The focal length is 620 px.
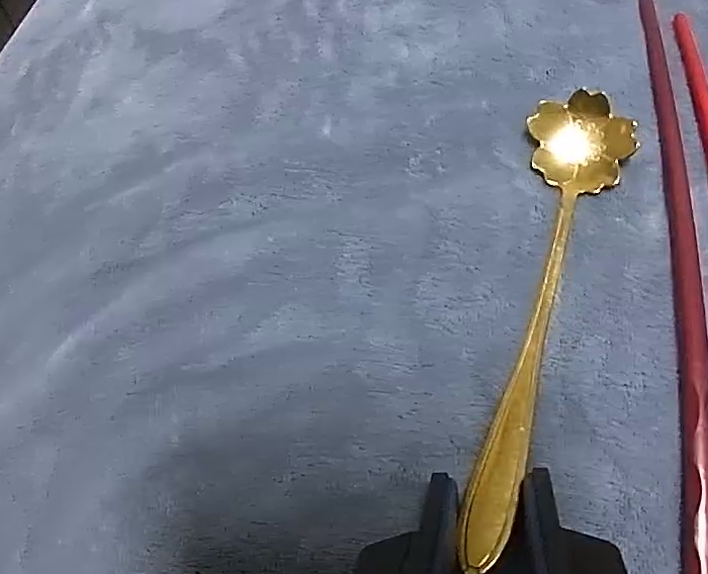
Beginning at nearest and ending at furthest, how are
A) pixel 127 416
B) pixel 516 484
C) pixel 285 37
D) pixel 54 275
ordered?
pixel 516 484, pixel 127 416, pixel 54 275, pixel 285 37

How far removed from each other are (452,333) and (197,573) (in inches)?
3.05

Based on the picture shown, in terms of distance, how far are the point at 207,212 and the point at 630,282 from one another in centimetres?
10.8

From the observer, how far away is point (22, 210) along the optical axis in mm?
174

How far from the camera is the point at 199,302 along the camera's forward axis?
149 millimetres

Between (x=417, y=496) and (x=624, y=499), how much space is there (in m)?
0.044

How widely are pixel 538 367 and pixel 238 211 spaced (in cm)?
8.5

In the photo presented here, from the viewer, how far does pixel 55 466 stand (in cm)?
13.6

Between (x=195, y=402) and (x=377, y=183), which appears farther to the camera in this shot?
(x=377, y=183)

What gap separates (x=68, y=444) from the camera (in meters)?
0.138

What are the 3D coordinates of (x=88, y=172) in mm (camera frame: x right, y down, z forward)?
(-82, -35, 176)

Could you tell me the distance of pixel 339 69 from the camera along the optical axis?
0.589ft

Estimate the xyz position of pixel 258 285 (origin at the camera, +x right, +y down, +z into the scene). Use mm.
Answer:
(-23, -1, 149)

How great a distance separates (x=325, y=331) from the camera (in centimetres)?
14.1

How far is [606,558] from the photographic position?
8.2 centimetres

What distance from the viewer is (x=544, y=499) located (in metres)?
0.100

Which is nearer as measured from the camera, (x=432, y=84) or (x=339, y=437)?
(x=339, y=437)

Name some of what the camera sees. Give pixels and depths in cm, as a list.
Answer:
- soft blue mat [184,229]: 16.0 cm
- gold spoon [538,330]: 13.4 cm
